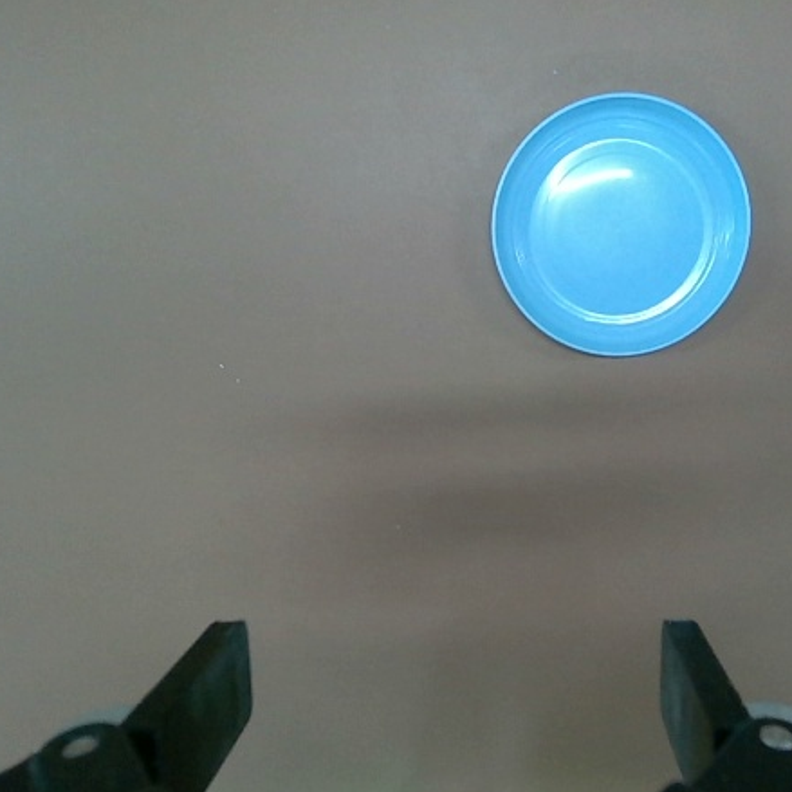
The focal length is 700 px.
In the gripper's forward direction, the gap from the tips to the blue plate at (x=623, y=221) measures 15.8 inches.
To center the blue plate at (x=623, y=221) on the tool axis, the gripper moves 4.1 inches to the right and 5.8 inches up.
